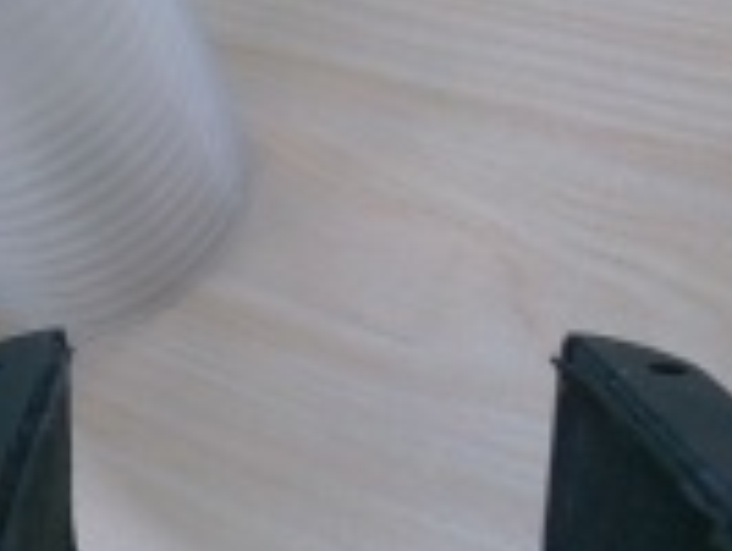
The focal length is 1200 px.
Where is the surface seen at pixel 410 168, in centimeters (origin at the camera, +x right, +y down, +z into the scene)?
(0.8, -2.2, 25.0)

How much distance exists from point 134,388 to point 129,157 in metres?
0.046

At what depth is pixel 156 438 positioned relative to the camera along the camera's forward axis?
22.3 centimetres

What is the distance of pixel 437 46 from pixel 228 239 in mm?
65

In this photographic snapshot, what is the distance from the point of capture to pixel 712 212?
22.8 cm

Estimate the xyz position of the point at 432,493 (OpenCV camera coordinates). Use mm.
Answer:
(11, 37, 204)

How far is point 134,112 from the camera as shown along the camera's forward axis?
0.215 m

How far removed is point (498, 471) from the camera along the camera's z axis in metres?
0.204

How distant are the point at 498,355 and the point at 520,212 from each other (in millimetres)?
33

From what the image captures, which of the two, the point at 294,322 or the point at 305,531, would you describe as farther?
the point at 294,322

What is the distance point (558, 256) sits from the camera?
22.9cm

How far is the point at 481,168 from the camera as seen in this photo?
24.6 cm

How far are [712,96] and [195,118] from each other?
0.100 meters

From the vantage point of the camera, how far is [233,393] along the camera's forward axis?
8.87 inches

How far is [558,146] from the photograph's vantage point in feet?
0.804

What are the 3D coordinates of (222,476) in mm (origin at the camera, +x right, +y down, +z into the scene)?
(-26, 37, 215)

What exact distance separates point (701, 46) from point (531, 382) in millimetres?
84

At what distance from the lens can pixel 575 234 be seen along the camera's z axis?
0.231 meters

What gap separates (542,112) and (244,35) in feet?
0.257
